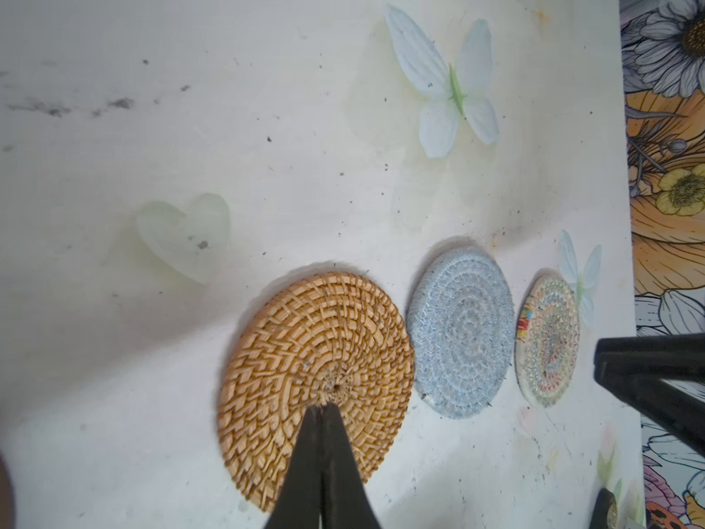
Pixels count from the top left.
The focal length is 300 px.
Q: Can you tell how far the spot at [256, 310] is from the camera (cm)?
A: 12.6 cm
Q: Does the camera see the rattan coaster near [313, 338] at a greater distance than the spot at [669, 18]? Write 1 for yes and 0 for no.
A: 0
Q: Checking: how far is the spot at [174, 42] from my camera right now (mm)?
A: 104 mm
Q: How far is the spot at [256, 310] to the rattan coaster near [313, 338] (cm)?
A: 2.9 cm
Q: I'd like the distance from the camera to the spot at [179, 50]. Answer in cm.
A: 10.5 cm
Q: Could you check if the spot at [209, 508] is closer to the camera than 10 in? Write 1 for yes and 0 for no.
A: 1
